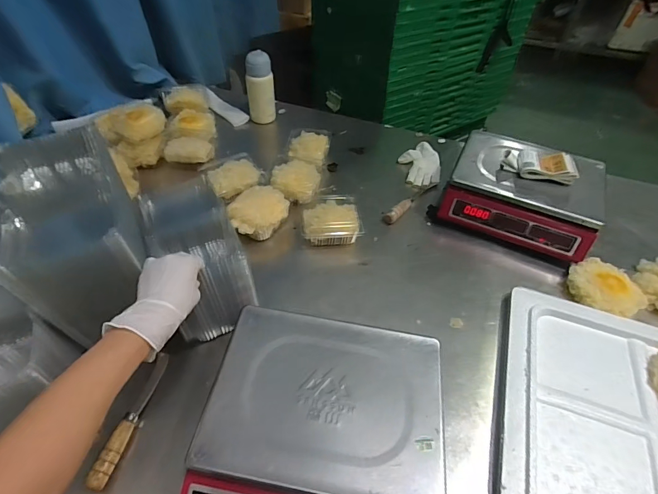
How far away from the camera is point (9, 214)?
0.444m

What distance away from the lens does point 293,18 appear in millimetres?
1584

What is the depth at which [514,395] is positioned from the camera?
0.571m

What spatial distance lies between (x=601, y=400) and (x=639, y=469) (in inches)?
3.54

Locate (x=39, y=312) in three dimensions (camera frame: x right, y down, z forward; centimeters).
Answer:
(-36.4, 8.2, 46.3)

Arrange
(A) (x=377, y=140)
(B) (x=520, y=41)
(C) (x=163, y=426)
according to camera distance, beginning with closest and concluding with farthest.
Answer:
(C) (x=163, y=426)
(A) (x=377, y=140)
(B) (x=520, y=41)

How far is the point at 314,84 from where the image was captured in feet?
4.224

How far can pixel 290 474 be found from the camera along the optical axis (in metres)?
0.423

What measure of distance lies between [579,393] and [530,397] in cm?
7.7

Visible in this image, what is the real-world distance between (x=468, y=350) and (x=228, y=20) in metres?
1.385

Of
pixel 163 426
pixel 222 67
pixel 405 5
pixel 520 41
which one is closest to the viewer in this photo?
pixel 163 426

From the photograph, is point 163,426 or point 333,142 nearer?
point 163,426

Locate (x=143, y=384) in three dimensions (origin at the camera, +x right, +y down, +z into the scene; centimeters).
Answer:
(-29.0, 21.5, 58.1)

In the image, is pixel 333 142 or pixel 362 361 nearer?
pixel 362 361

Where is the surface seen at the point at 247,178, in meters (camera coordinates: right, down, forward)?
(-0.188, -0.158, 0.860)

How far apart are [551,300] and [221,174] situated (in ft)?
2.351

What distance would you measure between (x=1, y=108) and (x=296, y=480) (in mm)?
865

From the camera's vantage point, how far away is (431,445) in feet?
1.483

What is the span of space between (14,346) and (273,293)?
0.381 m

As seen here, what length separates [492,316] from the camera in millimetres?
684

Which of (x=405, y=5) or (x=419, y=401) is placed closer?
(x=419, y=401)

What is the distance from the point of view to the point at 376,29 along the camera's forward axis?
1024 mm

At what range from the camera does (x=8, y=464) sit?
0.884 ft
